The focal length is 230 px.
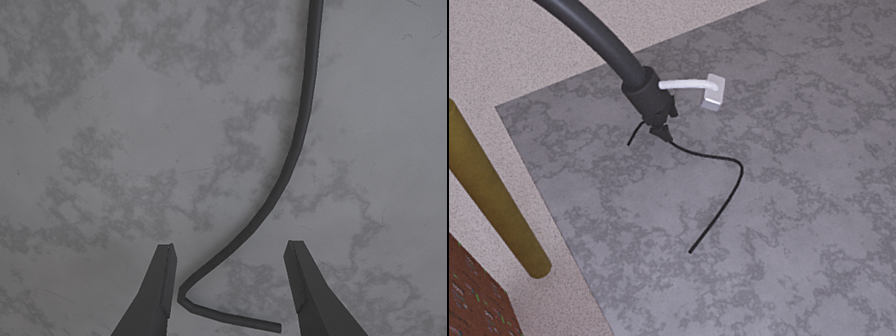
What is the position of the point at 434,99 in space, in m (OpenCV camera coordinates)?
(0.107, -0.034, 0.115)

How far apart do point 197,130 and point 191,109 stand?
0.038 ft

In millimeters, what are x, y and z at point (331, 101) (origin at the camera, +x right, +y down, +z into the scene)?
(56, -35, 120)

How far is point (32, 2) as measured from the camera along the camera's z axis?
0.396 feet

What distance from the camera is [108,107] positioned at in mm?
132

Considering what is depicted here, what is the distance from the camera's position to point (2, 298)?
18.3 centimetres

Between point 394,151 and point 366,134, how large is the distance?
18 mm

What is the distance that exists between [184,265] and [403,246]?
0.14 metres

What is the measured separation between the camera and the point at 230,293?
16.1 centimetres

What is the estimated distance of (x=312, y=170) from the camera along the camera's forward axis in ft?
0.43

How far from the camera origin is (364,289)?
0.15 m

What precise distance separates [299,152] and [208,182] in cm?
5.5

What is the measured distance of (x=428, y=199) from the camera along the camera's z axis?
12.9 cm

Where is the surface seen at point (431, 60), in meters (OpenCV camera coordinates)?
(0.100, -0.052, 0.111)

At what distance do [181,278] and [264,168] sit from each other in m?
0.10

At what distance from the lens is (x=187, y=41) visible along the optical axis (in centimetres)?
11.9

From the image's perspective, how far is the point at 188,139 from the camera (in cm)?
13.3
